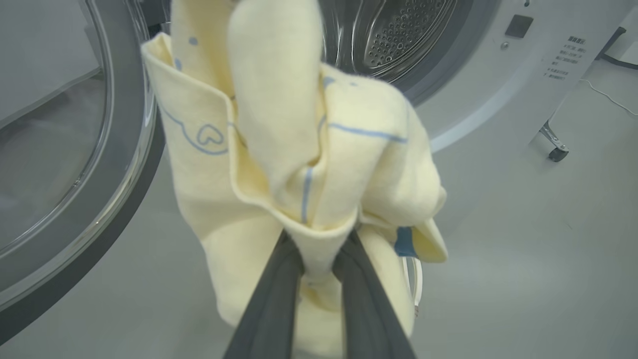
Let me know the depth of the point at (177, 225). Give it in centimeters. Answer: 57.3 centimeters
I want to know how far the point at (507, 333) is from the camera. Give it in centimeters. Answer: 46.5 centimeters
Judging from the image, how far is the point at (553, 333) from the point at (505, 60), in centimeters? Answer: 55.8 centimeters
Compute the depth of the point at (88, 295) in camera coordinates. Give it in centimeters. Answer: 44.6 centimeters
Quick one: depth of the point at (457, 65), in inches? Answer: 11.6 inches
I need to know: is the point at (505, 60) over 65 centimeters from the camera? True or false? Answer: false
